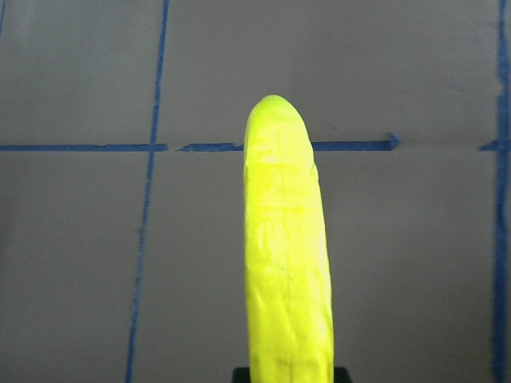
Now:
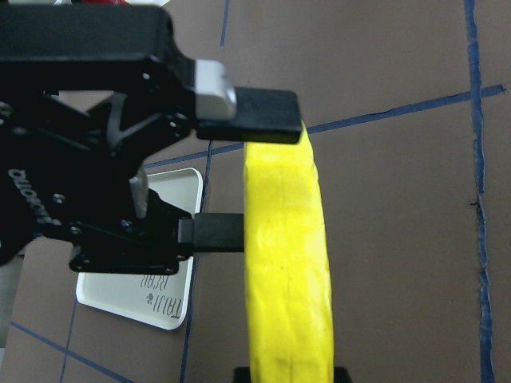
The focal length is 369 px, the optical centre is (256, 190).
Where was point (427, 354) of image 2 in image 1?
[103, 333]
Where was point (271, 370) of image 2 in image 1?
moved
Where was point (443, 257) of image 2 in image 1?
[119, 267]
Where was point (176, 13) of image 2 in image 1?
out of view
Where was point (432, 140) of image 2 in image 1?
[124, 178]
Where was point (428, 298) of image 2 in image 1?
[108, 295]
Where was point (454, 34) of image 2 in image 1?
[147, 94]
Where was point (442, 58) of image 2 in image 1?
[138, 112]
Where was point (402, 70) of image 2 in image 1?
[115, 114]
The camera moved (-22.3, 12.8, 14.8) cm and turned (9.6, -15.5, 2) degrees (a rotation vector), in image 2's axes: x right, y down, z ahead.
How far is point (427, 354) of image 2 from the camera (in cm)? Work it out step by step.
In image 1: (103, 333)
Lens distortion: small
Without the rotation = (103, 333) rotated by (-9.6, 15.5, -2) degrees = (209, 400)
Parallax in x = 209 - 427 = -218 px
Pixels from centre = 209 - 256 = -47 px
Depth = (focal length * move right - pixels from centre * move ahead) / parallax = (369 * (-22.3) - (-47) * 14.8) / (-218) = (-8228.7 - (-695.6)) / (-218) = -7533.1 / (-218) = 34.6 cm
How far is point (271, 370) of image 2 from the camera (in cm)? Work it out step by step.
In image 1: it moved, so can't triangulate
Depth: about 12.5 cm
